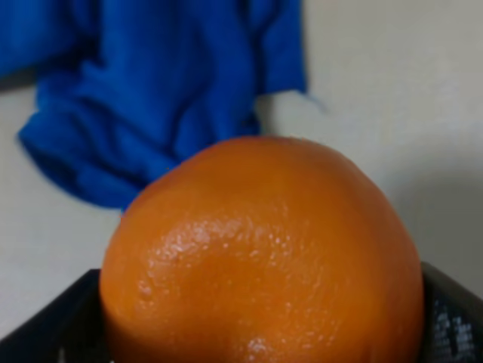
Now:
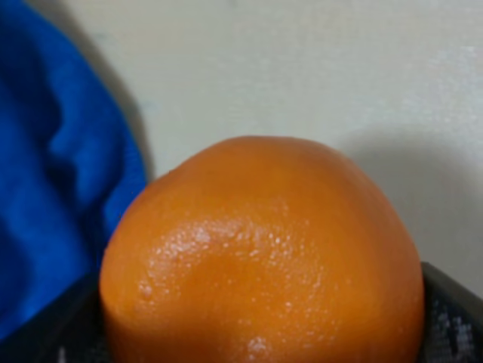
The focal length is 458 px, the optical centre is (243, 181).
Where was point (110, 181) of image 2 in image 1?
[267, 14]
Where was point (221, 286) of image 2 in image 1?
moved
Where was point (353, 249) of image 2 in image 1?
moved
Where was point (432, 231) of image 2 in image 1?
out of view
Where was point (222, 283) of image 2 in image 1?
moved
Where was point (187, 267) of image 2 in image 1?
moved
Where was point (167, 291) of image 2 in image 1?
moved
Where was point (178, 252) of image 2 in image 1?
moved
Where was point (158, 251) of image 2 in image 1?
moved
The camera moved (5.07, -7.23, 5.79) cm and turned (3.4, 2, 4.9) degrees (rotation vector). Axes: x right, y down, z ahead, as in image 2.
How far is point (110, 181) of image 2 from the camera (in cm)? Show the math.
In image 1: (267, 14)
Lens distortion: small
With the camera's turn undone = (267, 14) rotated by (-3.4, -2, -4.9) degrees = (238, 44)
Shift in y = 44 - 181 = -137 px
Pixels from centre = 44 - 181 = -137 px
Depth = (focal length * move down - pixels from centre * move ahead) / shift = (458 * (-7.23) - (-137) * 5.79) / (-137) = (-3311.34 - (-793.23)) / (-137) = -2518.11 / (-137) = 18.4 cm
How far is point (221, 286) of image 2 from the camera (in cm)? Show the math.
In image 1: it moved, so can't triangulate
Depth ~ 8.1 cm
